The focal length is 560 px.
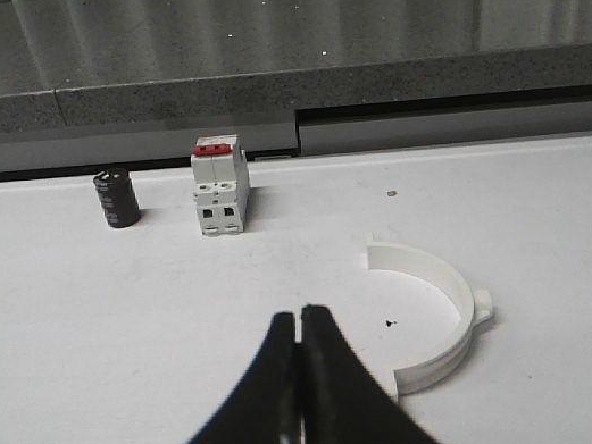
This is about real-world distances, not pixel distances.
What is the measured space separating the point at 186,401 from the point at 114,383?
0.169 feet

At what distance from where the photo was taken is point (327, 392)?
82 mm

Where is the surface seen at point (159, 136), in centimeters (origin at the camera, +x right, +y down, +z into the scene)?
(-14.3, -8.9, 58.3)

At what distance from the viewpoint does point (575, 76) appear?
516mm

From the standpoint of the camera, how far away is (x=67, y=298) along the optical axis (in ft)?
1.39

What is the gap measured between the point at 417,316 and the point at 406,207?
0.14 meters

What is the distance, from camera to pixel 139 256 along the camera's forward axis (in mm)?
462

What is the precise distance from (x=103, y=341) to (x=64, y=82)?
307 millimetres

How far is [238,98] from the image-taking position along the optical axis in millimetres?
543

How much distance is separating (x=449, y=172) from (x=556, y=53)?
0.461 feet

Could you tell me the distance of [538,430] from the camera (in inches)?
11.45

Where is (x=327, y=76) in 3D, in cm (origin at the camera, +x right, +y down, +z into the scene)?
(3.0, -13.8, 52.7)

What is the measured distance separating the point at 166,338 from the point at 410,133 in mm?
336

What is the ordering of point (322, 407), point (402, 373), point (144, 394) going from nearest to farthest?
point (322, 407) < point (402, 373) < point (144, 394)

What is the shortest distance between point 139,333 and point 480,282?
0.778ft

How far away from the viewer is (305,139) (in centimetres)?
58.9

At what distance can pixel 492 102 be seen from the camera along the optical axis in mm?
570

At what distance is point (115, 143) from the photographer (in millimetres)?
589

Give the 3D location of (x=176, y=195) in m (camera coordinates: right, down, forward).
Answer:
(-0.116, -0.025, 0.542)

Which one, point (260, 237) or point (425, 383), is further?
point (260, 237)

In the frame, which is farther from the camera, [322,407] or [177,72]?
[177,72]

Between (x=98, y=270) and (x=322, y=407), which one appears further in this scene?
(x=98, y=270)

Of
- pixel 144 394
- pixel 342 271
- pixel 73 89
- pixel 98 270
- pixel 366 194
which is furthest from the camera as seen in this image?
pixel 73 89
